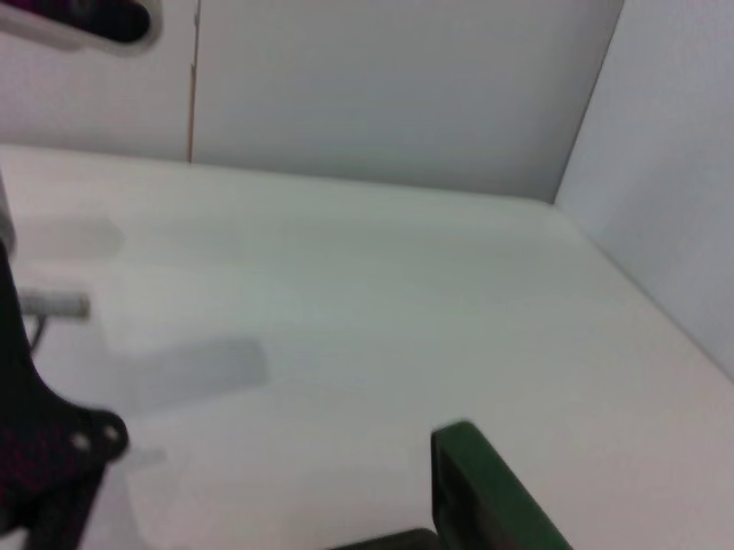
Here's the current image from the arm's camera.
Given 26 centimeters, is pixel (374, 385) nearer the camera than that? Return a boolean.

false

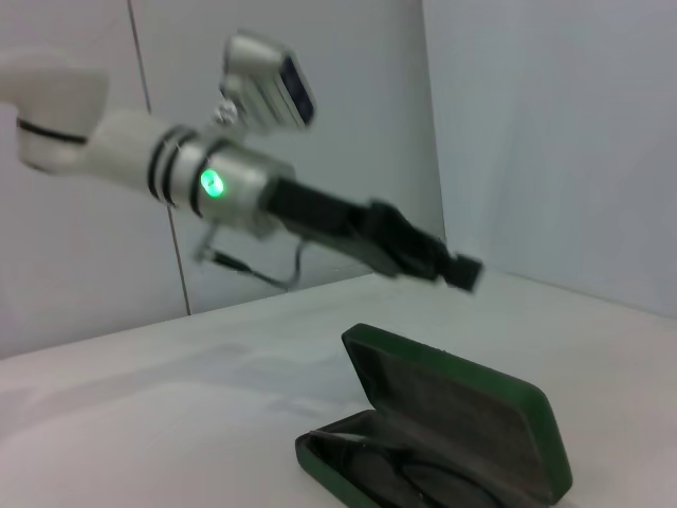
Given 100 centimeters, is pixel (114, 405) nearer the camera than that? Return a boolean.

true

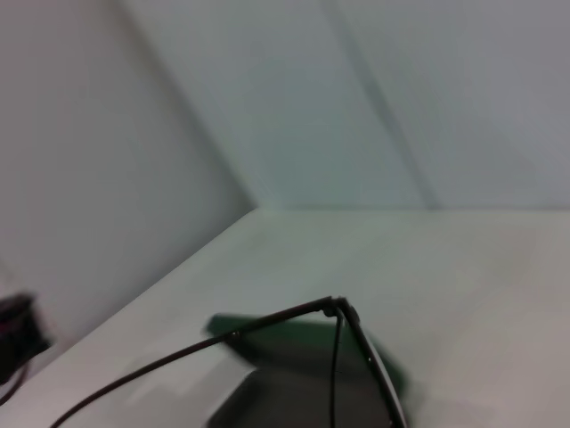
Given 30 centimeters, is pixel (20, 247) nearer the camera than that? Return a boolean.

false

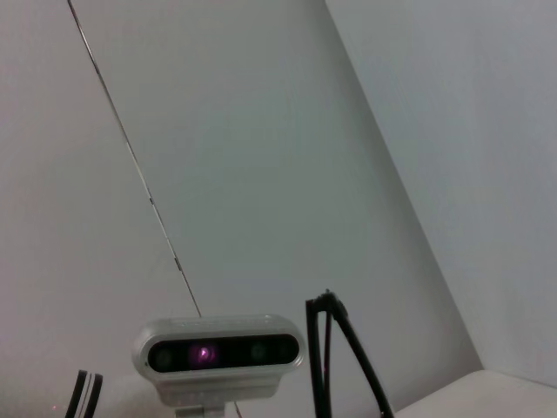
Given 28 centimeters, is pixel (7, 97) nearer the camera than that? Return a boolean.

false

